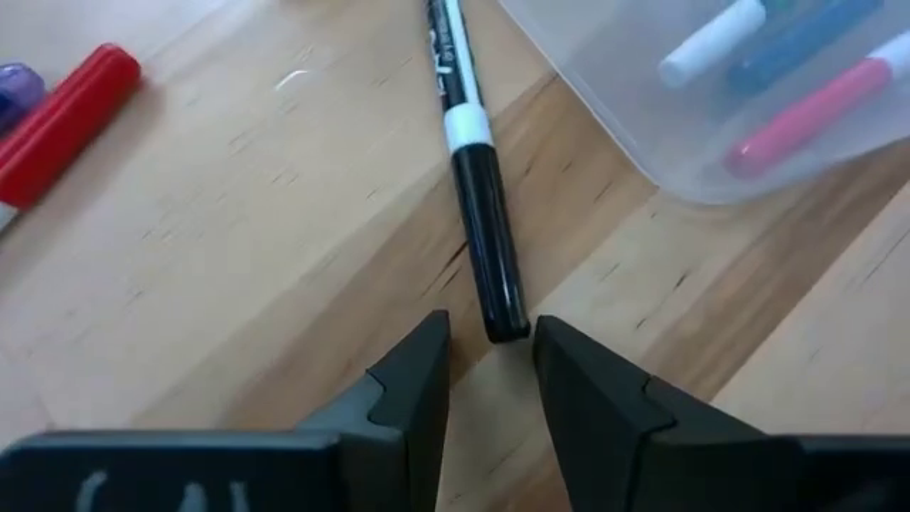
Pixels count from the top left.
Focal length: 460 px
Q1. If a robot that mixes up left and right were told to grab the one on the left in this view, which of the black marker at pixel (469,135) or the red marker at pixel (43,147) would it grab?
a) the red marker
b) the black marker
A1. b

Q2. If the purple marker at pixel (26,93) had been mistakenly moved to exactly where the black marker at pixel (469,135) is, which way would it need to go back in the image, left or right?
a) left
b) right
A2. a

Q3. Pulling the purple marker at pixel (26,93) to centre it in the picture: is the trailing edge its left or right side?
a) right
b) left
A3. b

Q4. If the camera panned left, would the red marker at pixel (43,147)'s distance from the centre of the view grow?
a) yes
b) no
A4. b

